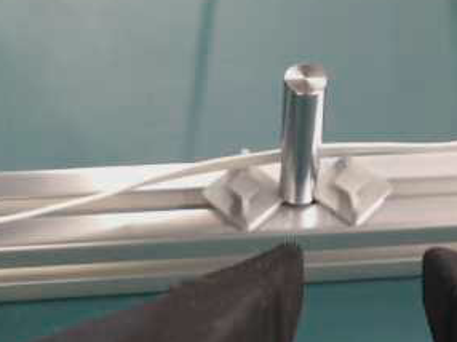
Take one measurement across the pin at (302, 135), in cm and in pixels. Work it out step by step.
Physical size: about 1.2 cm
Endpoints: (282, 133), (322, 137)
Size in pixels = sqrt((322 - 282)^2 + (137 - 133)^2) = 40 px
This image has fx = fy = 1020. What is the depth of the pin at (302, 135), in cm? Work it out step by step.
Distance from the camera = focal length * physical size / size in pixels = 1020 * 1.2 / 40 = 30.6 cm
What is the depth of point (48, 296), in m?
0.323
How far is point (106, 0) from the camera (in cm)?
40.7
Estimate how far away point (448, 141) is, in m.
0.377
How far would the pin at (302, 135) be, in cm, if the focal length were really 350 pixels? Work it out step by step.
Distance from the camera = focal length * physical size / size in pixels = 350 * 1.2 / 40 = 10.5 cm
